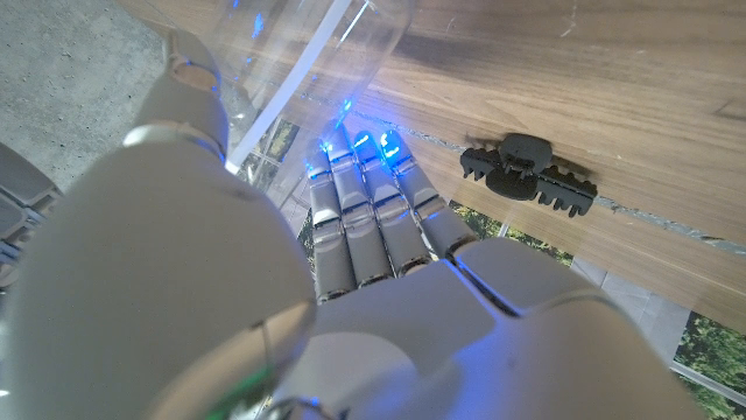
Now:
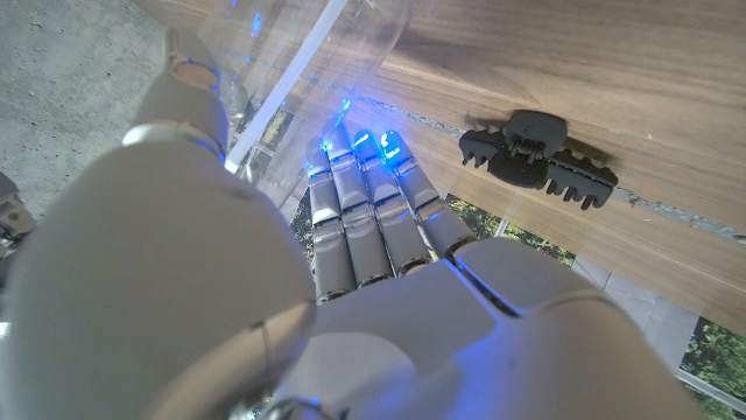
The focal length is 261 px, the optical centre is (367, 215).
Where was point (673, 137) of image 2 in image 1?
[636, 158]
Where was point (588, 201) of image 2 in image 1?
[574, 209]
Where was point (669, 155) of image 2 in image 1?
[637, 172]
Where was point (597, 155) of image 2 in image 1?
[580, 170]
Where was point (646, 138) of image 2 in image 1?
[616, 158]
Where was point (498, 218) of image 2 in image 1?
[499, 223]
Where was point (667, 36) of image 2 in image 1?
[618, 87]
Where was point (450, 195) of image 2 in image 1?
[453, 201]
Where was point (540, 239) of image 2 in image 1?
[539, 241]
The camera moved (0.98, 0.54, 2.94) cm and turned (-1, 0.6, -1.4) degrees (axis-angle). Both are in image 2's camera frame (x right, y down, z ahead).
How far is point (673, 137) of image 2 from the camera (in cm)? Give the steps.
In image 1: (636, 158)
Lens distortion: small
Without the rotation = (636, 158) rotated by (1, -0.6, 1.4) degrees = (633, 160)
Shift in x = 633 - 673 = -40 px
Pixels from centre = 633 - 367 = 266 px
Depth = (focal length · move right - pixels from centre · move ahead) / shift = (261 · 0.98 - 266 · 2.94) / (-40) = (255.78 - 782.04) / (-40) = -526.26 / (-40) = 13.2 cm
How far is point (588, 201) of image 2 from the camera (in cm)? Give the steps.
In image 1: (574, 209)
Lens distortion: small
Without the rotation = (574, 209) rotated by (1, -0.6, 1.4) degrees = (570, 209)
Shift in x = 570 - 588 = -18 px
Pixels from centre = 570 - 367 = 203 px
Depth = (focal length · move right - pixels from centre · move ahead) / shift = (261 · 0.98 - 203 · 2.94) / (-18) = (255.78 - 596.82) / (-18) = -341.04 / (-18) = 18.9 cm
